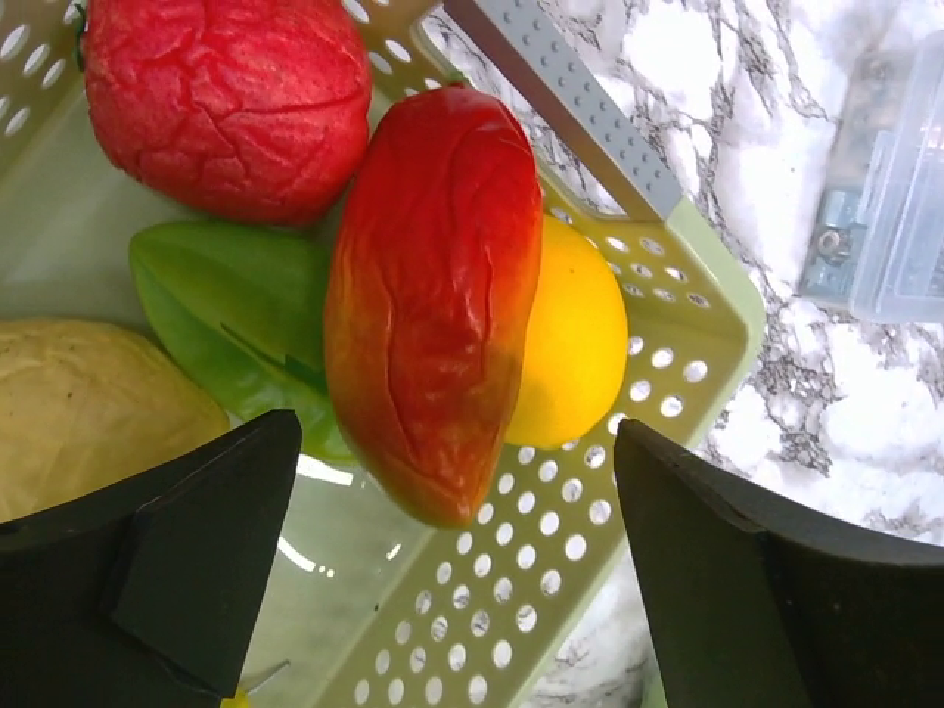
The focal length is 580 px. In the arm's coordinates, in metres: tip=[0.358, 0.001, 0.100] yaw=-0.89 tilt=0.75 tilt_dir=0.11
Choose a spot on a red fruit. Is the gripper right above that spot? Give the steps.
Red fruit: at (227, 103)
Where the gripper would land: (451, 433)
Error right in the image ~ -0.044 m
Error up in the image ~ 0.079 m
Image right, in the arm's axes = (cos(yaw), sin(yaw)) = (cos(-0.89), sin(-0.89)) = (0.629, -0.777)
Image up, in the arm's axes = (-sin(yaw), cos(yaw)) = (0.777, 0.629)
Move = error right * image right + error up * image up = -0.044 * (0.629, -0.777) + 0.079 * (0.777, 0.629) = (0.034, 0.084) m
Goal = tip + move = (0.358, 0.001) + (0.034, 0.084) = (0.392, 0.085) m
Length of the move = sqrt(0.034**2 + 0.084**2) = 0.091 m
Lined up (within 0.02 m)? 0.091 >= 0.02, so no
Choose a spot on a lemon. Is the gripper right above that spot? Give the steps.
Lemon: at (578, 325)
Where the gripper would land: (451, 433)
Error right in the image ~ 0.053 m
Error up in the image ~ 0.020 m
Image right, in the arm's axes = (cos(yaw), sin(yaw)) = (cos(-0.89), sin(-0.89)) = (0.629, -0.777)
Image up, in the arm's axes = (-sin(yaw), cos(yaw)) = (0.777, 0.629)
Move = error right * image right + error up * image up = 0.053 * (0.629, -0.777) + 0.020 * (0.777, 0.629) = (0.049, -0.029) m
Goal = tip + move = (0.358, 0.001) + (0.049, -0.029) = (0.407, -0.028) m
Length of the move = sqrt(0.049**2 + (-0.029)**2) = 0.057 m
Lined up (within 0.02 m)? 0.057 >= 0.02, so no
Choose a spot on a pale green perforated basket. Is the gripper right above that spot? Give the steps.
Pale green perforated basket: at (388, 611)
Where the gripper would land: (451, 433)
Error right in the image ~ 0.005 m (measured parallel to the ground, though from here the point appears left of the landing spot)
Error up in the image ~ -0.112 m
Image right, in the arm's axes = (cos(yaw), sin(yaw)) = (cos(-0.89), sin(-0.89)) = (0.629, -0.777)
Image up, in the arm's axes = (-sin(yaw), cos(yaw)) = (0.777, 0.629)
Move = error right * image right + error up * image up = 0.005 * (0.629, -0.777) + (-0.112) * (0.777, 0.629) = (-0.084, -0.074) m
Goal = tip + move = (0.358, 0.001) + (-0.084, -0.074) = (0.274, -0.073) m
Length of the move = sqrt((-0.084)**2 + (-0.074)**2) = 0.112 m
Lined up (within 0.02 m)? 0.112 >= 0.02, so no
